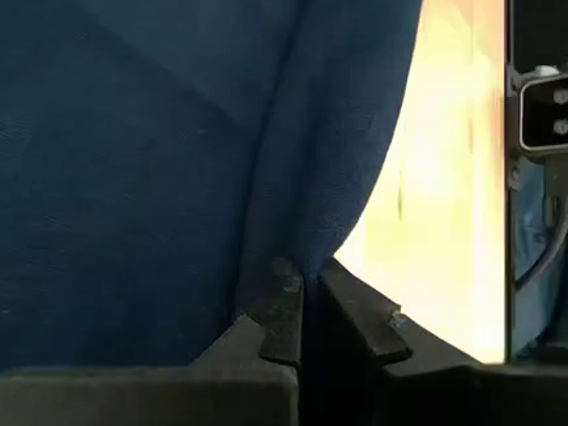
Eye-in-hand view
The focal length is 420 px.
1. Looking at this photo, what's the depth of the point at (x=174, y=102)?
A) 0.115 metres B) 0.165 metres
A)
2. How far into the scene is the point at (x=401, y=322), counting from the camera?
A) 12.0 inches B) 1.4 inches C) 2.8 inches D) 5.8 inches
C)
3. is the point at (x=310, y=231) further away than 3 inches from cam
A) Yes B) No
A)
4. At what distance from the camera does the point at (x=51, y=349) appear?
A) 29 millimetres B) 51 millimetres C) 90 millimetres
C)
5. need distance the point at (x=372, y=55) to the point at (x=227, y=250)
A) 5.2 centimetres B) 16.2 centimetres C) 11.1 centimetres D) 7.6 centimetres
D)
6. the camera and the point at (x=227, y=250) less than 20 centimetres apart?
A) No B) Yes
B)
